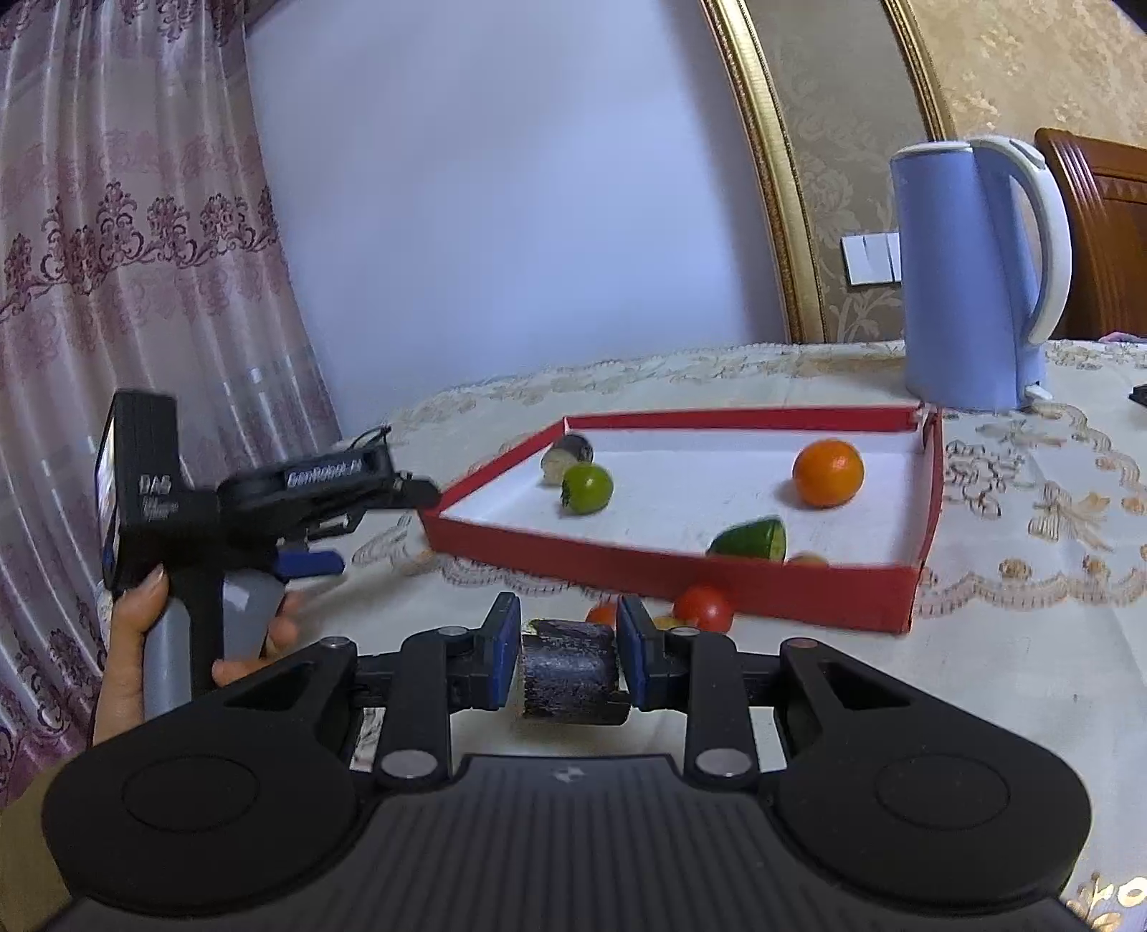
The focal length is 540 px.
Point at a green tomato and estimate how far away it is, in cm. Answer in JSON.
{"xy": [587, 487], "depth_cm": 35.5}
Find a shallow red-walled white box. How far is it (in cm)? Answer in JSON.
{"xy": [690, 474], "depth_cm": 38.5}
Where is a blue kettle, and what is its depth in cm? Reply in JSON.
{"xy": [981, 315], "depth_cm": 32.5}
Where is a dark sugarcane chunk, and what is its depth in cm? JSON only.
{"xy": [567, 658], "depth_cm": 12.6}
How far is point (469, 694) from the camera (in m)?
0.093
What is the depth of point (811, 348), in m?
0.659
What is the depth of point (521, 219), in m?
1.069
